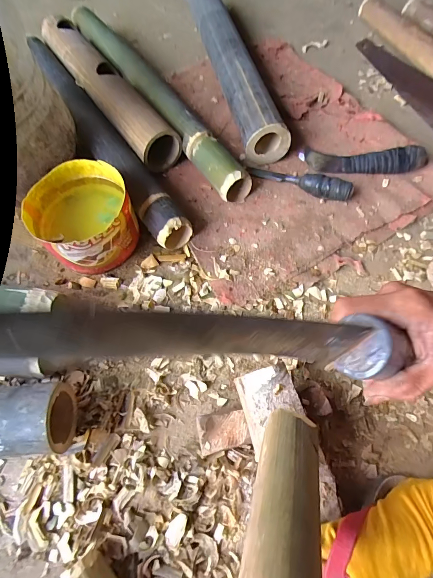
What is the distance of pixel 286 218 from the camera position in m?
0.578

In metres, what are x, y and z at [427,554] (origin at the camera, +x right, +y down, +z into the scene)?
(0.187, 0.235, 0.297)

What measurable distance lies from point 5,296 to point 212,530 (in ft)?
1.297

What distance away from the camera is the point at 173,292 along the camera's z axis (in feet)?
1.727

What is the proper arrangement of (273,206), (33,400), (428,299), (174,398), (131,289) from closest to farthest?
(428,299) → (33,400) → (174,398) → (131,289) → (273,206)

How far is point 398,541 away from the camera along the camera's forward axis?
29.8 centimetres

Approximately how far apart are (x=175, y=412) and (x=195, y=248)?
0.829 ft

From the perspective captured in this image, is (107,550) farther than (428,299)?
Yes

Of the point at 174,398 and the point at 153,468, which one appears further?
the point at 174,398

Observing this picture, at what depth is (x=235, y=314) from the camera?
19.94 inches

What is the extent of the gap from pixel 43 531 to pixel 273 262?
0.458m

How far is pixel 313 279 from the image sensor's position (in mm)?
526

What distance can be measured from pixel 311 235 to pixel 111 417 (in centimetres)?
40.7

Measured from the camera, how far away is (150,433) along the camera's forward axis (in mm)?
436

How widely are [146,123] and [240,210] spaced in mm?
215

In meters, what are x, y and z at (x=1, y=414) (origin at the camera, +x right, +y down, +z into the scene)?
(-0.229, 0.134, 0.362)

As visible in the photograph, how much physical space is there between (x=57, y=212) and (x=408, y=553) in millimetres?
618

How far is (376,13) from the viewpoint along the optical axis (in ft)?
2.546

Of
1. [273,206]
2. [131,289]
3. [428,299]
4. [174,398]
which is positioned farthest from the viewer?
[273,206]

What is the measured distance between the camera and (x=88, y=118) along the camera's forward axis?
62.1cm

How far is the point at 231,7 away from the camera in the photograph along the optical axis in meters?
0.895

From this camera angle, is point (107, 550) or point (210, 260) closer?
point (107, 550)

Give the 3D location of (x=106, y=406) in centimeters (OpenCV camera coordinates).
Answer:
(-14.3, 15.3, 44.1)
